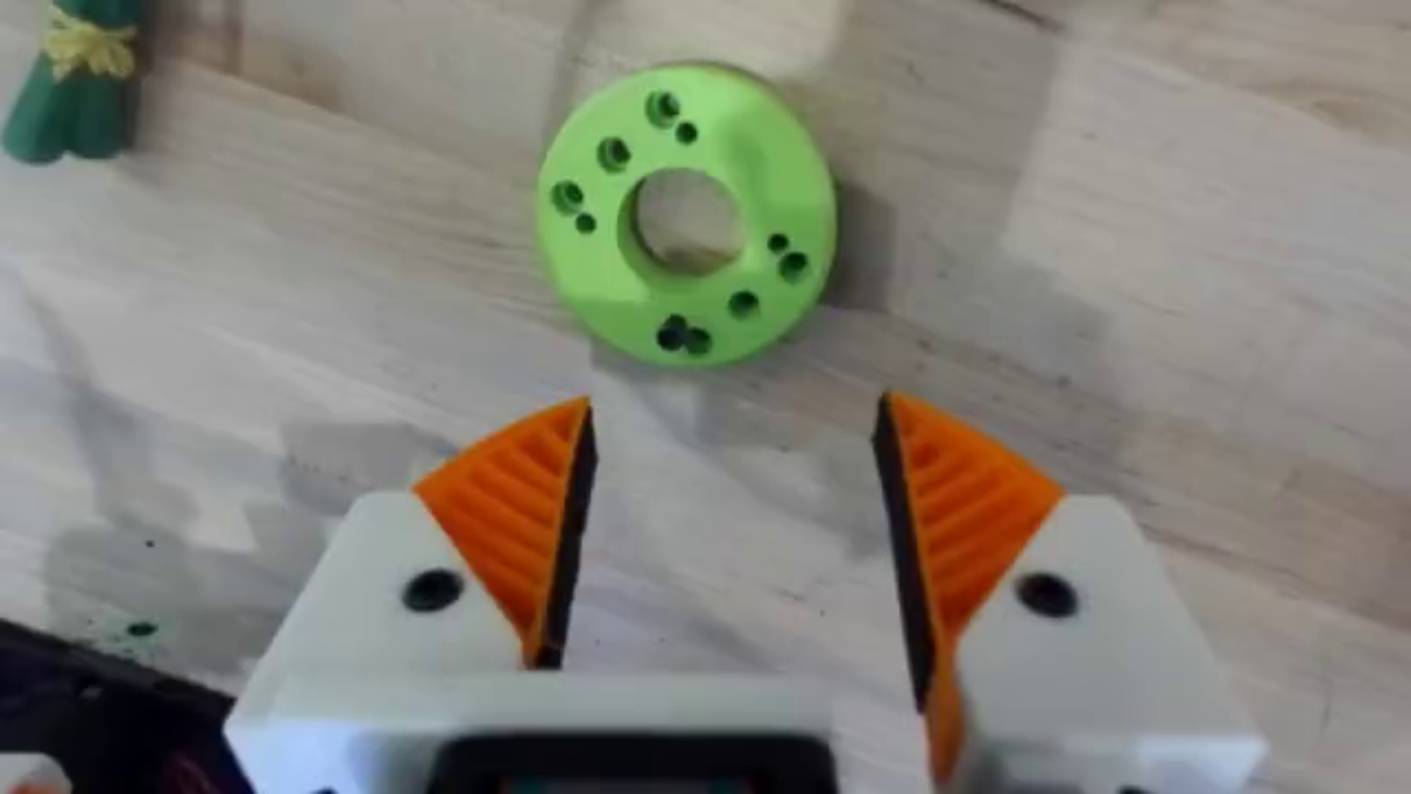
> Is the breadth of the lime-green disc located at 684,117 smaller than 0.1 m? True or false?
true
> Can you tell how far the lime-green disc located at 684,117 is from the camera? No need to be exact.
0.22 m
